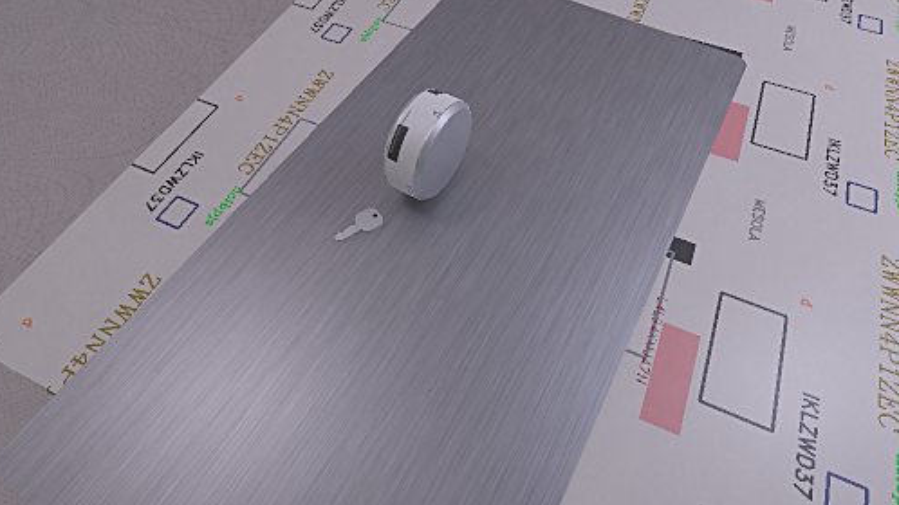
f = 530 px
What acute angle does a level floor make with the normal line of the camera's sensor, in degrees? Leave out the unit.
59
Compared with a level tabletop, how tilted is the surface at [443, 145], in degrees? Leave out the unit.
89
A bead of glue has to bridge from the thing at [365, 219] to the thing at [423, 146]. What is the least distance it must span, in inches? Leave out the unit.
1
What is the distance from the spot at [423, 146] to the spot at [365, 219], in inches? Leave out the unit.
3
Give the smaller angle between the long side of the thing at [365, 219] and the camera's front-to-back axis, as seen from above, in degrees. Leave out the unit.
52
